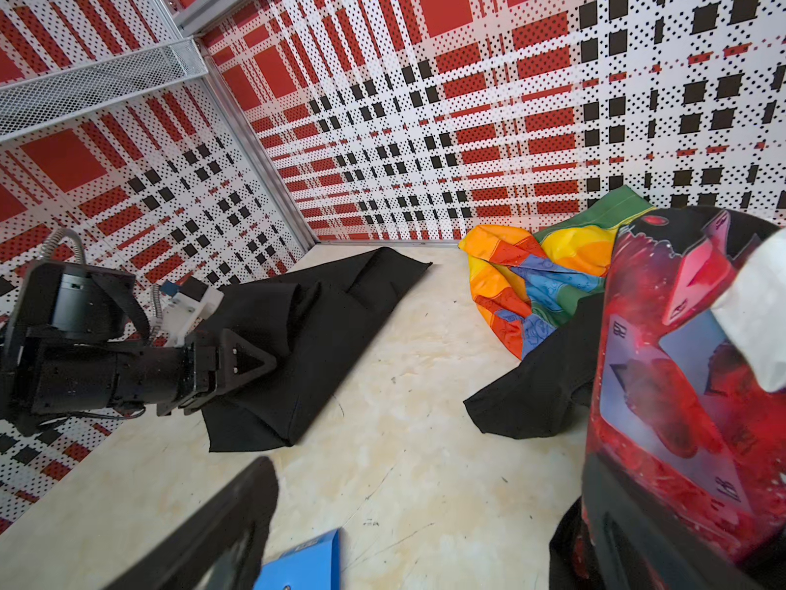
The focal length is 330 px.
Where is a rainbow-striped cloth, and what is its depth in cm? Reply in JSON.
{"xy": [533, 273], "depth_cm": 45.2}
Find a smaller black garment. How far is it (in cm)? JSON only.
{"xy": [520, 406], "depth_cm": 33.2}
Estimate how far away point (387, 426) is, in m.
0.38
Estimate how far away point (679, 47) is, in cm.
36.3
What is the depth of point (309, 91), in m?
0.61
